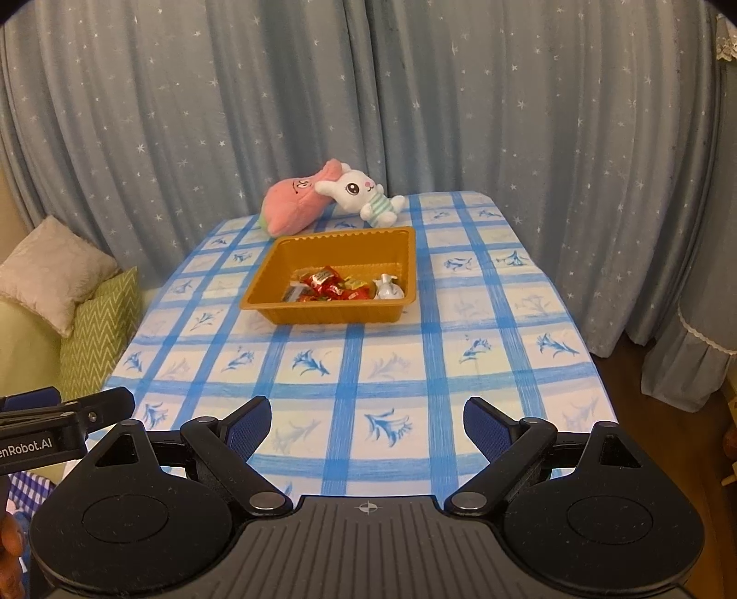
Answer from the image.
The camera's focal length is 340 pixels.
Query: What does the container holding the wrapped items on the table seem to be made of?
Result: It seems to be made of plastic.
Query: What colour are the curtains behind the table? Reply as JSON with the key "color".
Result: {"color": "grey-blue"}
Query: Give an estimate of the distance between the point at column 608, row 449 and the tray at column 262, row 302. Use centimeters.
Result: 54.3 cm
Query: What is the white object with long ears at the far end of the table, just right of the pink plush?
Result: It is a plush bunny toy.
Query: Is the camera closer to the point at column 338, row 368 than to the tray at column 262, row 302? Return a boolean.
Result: True
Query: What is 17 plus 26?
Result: It is 43.
